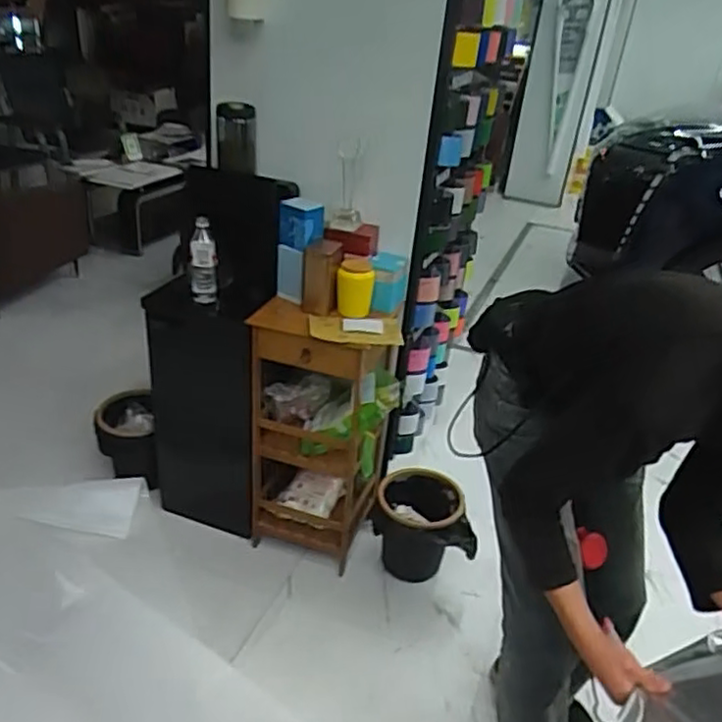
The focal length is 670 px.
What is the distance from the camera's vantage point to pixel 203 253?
175.4cm

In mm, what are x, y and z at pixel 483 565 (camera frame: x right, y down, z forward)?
(393, 658, 2135)

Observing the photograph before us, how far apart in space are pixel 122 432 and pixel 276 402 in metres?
0.575

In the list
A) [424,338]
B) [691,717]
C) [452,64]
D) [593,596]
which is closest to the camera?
[691,717]

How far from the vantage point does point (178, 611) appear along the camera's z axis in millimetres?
1789

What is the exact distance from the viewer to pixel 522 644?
1.370 meters

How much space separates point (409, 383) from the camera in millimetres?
2075

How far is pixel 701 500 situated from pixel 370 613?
1036 millimetres

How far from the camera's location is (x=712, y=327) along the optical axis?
3.018ft

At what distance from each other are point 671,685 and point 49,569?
1.602m

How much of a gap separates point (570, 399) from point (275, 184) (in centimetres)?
103.5

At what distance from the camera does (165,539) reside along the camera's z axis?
6.582ft

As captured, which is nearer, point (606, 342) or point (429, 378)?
point (606, 342)

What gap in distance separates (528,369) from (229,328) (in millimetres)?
897

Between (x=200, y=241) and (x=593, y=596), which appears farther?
(x=200, y=241)

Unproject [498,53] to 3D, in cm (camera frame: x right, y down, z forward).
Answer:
(37.3, -83.3, 182.0)

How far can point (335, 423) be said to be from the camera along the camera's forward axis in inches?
71.13

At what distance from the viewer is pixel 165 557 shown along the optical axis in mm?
1948

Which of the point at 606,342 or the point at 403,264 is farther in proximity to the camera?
the point at 403,264

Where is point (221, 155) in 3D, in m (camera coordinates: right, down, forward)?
(-0.375, -0.551, 1.800)

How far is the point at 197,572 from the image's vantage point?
191.6 centimetres

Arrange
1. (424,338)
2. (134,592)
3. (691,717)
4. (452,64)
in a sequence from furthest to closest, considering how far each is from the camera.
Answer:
1. (424,338)
2. (134,592)
3. (452,64)
4. (691,717)

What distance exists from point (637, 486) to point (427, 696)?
0.776 metres
